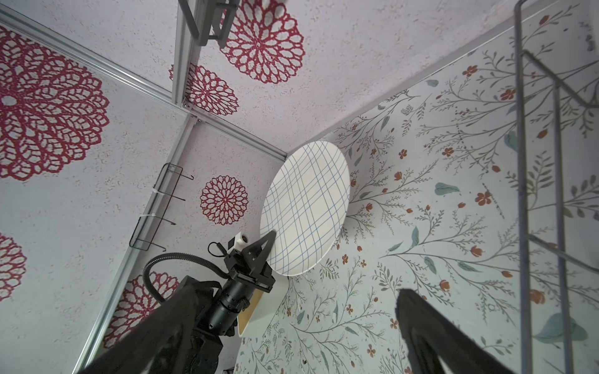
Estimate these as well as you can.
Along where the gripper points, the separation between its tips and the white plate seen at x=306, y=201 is 0.261 m.
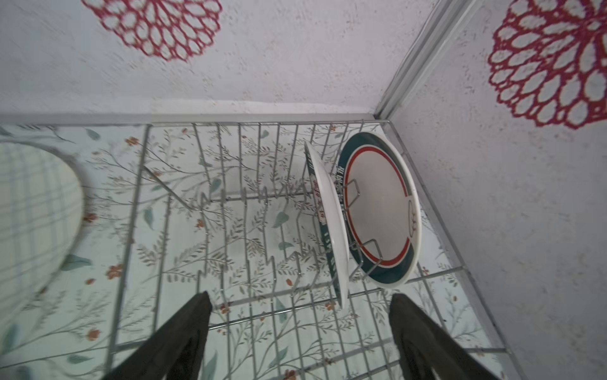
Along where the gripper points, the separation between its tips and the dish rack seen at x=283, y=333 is 0.103 m.
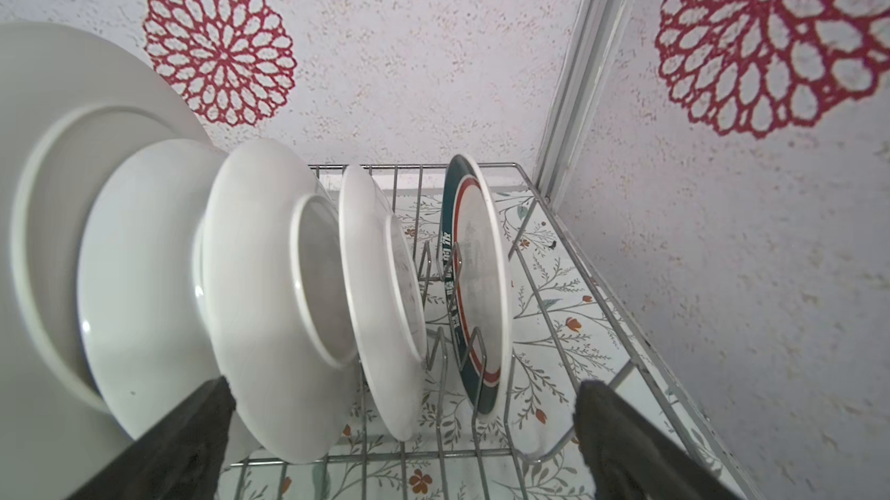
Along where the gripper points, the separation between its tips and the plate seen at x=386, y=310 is 0.093 m.
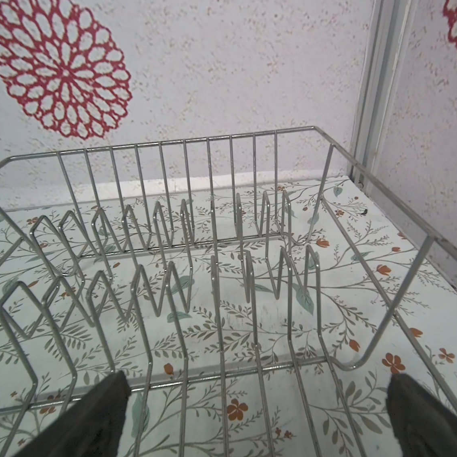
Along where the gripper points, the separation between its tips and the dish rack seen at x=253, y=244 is 0.241 m.
